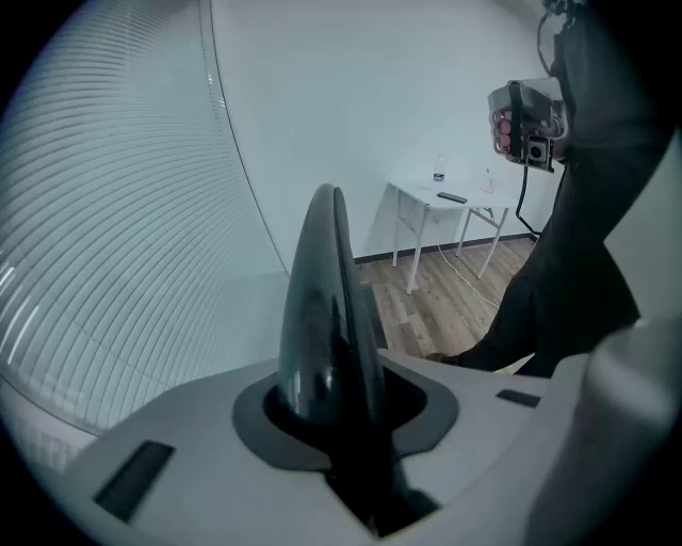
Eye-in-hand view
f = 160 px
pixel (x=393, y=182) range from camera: 1.08 meters
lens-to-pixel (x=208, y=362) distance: 0.37 meters
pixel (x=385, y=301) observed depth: 1.24 meters
